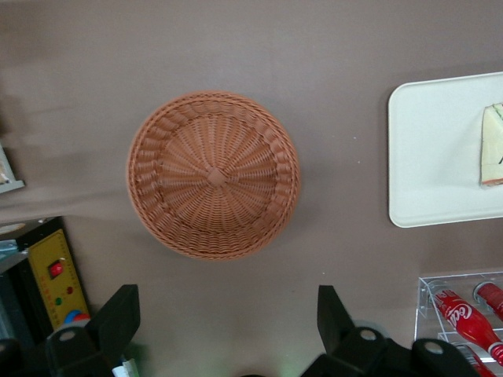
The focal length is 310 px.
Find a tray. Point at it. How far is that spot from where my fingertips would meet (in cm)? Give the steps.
Where the fingertips would meet: at (231, 290), depth ≈ 16.3 cm
Tray: at (435, 115), depth ≈ 53.6 cm
Ahead = object depth − fingertip depth = 53.6 − 16.3 = 37.3 cm
Right of the fingertips ≈ 33.5 cm
Down from the fingertips ≈ -18.8 cm
Straight-line distance = √(ahead² + right² + down²) = √(37.3² + 33.5² + (-18.8)²) = 53.5 cm
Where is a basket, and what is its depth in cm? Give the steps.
Location: (214, 176)
Edges: (127, 175), (299, 175)
Apparent size = 299 − 127 = 172 px
Physical size ≈ 28.9 cm
Depth = focal length × physical size / apparent size = 310 × 28.9 / 172 = 52.1 cm
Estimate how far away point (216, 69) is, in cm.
52.1
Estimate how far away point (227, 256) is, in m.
0.55
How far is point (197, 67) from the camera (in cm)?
52.0
